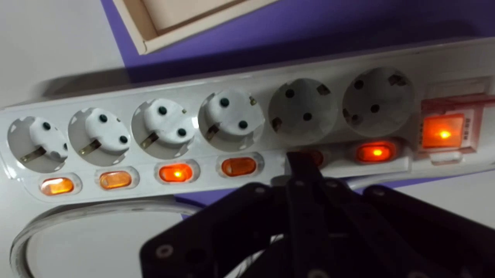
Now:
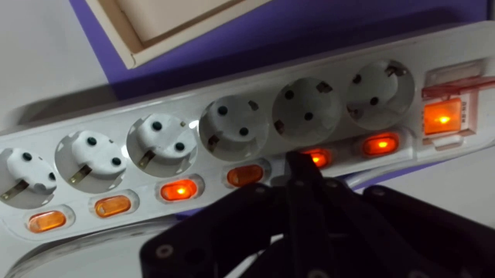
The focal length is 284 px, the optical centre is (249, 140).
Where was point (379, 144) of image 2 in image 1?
[373, 152]
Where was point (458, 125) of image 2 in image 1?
[459, 142]
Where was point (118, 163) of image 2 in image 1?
[125, 141]
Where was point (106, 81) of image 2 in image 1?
[122, 64]
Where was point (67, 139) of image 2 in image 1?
[80, 114]
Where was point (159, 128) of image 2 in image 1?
[164, 113]
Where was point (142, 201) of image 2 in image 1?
[142, 179]
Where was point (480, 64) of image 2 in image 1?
[486, 81]
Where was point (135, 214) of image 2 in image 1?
[134, 190]
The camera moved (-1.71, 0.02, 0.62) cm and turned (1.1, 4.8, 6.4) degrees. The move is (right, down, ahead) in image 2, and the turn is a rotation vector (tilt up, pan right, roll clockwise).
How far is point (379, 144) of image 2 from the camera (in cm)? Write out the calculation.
Match in image 1: (373, 152)
Lens distortion: small
Without the rotation = (373, 152) rotated by (-1.1, -4.8, -6.4) degrees = (347, 145)
Disparity in x = 347 - 379 = -32 px
Pixels from centre = 347 - 249 = 98 px
Depth = (focal length * move right - pixels from centre * move ahead) / disparity = (284 * (-1.71) - 98 * 0.62) / (-32) = (-485.64 - 60.76) / (-32) = -546.4 / (-32) = 17.1 cm
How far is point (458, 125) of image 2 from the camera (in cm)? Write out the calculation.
Match in image 1: (459, 142)
Lens distortion: small
Without the rotation = (459, 142) rotated by (-1.1, -4.8, -6.4) degrees = (424, 126)
Disparity in x = 424 - 458 = -34 px
Pixels from centre = 424 - 249 = 175 px
Depth = (focal length * move right - pixels from centre * move ahead) / disparity = (284 * (-1.71) - 175 * 0.62) / (-34) = (-485.64 - 108.5) / (-34) = -594.14 / (-34) = 17.5 cm
